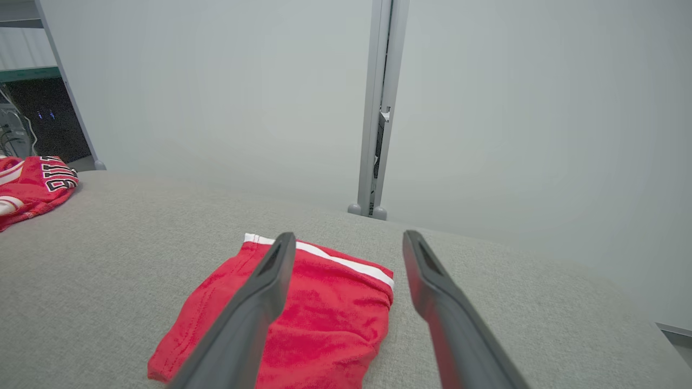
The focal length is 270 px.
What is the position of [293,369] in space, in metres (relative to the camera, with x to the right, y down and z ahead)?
(-0.037, 0.107, 0.185)

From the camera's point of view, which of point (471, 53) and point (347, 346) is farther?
point (471, 53)

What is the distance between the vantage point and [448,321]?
69 millimetres

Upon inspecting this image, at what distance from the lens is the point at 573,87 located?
19.95 inches

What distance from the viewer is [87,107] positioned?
872 mm

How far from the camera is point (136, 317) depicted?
24.6cm

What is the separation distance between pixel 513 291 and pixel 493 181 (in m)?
0.397

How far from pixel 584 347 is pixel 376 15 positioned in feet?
2.113

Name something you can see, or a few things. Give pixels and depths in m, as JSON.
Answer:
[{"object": "folded garment", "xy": [324, 319], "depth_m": 0.216}]

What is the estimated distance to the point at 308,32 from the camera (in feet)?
1.936

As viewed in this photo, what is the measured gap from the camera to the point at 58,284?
271 millimetres

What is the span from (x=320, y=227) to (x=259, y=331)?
33.6 centimetres

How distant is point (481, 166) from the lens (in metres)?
0.633

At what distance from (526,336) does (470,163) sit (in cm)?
46.4

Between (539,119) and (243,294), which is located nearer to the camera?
(243,294)

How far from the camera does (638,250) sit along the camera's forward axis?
0.606 meters

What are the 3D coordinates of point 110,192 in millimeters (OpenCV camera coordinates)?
(-431, -43, 472)

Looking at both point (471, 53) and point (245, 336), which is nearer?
point (245, 336)
